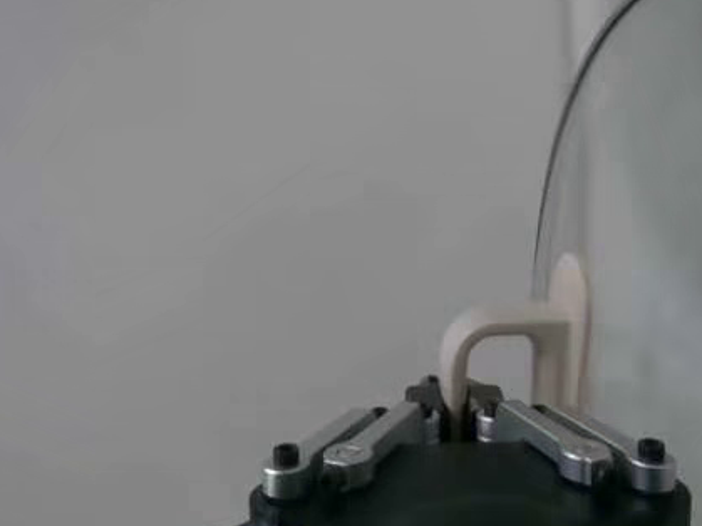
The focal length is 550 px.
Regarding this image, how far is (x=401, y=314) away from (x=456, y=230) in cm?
8.9

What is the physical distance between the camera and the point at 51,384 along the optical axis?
0.541 meters

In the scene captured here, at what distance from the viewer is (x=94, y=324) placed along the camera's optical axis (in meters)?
0.527

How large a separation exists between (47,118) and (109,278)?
0.145m

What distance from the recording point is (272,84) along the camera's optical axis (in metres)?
0.475

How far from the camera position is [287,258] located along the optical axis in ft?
1.629

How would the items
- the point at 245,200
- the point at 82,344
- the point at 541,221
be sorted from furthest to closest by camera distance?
the point at 82,344 > the point at 245,200 > the point at 541,221

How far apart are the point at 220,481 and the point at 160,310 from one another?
0.562 ft

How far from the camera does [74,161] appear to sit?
50.6 centimetres

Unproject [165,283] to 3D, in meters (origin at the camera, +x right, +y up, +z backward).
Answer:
(-0.163, -0.018, -0.513)

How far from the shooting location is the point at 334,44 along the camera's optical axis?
0.464 meters

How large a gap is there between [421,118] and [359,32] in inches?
3.41

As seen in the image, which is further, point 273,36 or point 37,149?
point 37,149

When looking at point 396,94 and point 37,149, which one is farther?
point 37,149

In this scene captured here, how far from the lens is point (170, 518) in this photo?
551 millimetres

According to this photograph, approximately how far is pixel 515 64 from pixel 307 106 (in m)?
0.179

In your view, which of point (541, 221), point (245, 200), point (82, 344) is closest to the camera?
point (541, 221)

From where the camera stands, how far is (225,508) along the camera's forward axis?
0.542 m

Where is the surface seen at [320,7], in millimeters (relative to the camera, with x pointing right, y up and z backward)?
(-24, 211, -461)

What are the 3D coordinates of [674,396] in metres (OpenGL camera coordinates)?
(0.192, -0.079, -0.304)

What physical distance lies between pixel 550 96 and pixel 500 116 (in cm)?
4.5

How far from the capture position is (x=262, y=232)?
49.5 cm
